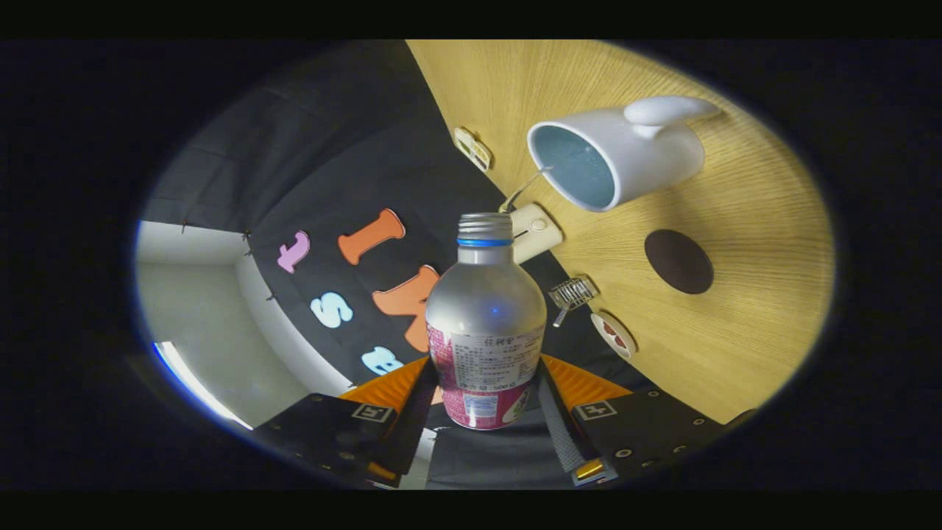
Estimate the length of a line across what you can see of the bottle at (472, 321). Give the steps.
Physical size ~ 5.8 cm
Endpoints: (426, 321), (545, 321)
Size in pixels = 545 - 426 = 119 px
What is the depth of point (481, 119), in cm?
37.3
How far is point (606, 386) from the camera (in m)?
0.092
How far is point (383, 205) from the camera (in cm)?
79.3
